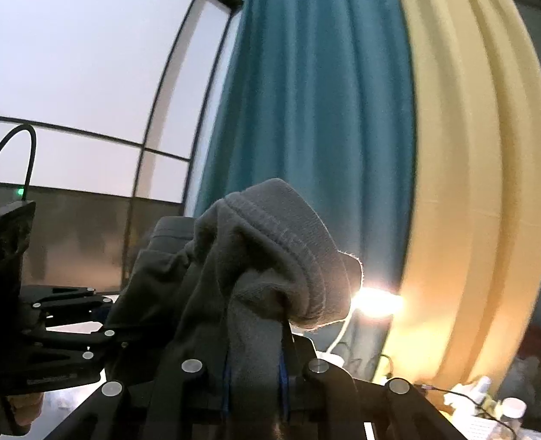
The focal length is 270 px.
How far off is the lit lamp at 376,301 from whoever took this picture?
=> 44.8 centimetres, roughly.
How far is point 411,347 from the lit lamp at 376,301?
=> It comes to 17.5 centimetres.
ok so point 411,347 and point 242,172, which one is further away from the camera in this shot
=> That would be point 242,172.
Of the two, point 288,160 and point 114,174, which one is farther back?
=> Point 288,160 is the more distant one.
